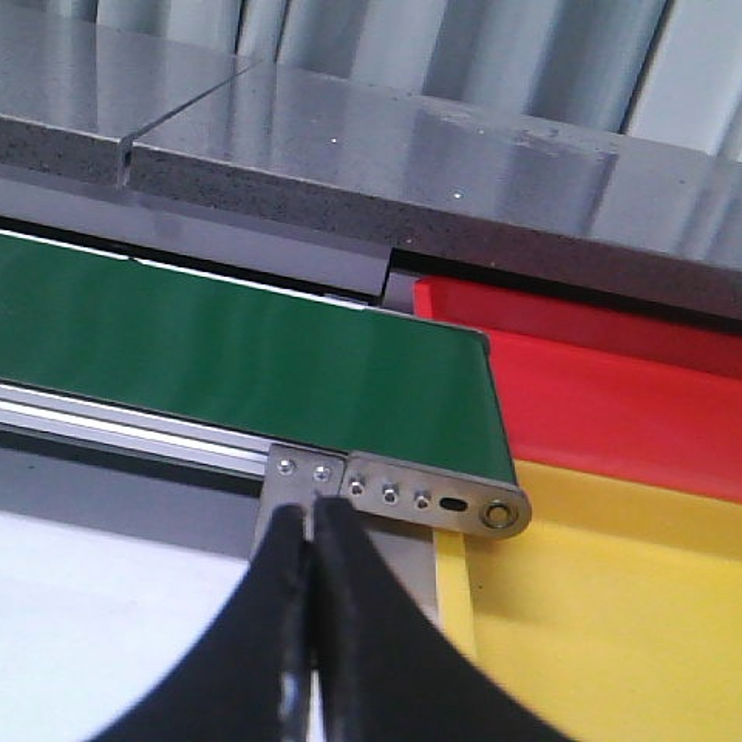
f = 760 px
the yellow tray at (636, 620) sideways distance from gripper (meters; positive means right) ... 0.151
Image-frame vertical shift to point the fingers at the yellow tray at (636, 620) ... down
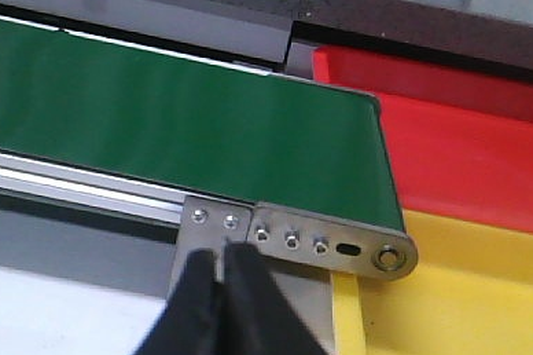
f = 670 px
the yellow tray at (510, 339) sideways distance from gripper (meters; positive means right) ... 0.155
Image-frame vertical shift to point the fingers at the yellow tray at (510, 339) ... down
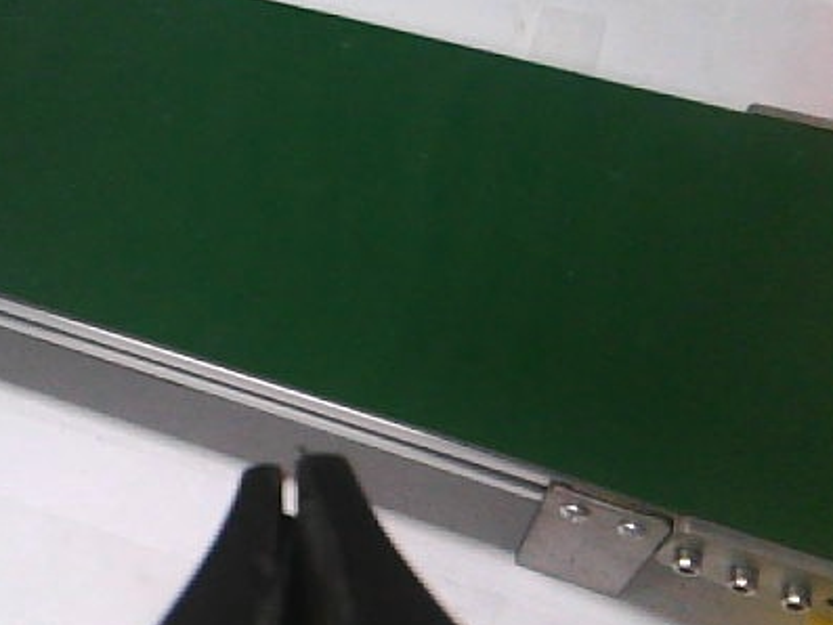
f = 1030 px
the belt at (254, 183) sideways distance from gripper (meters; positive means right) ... -0.015
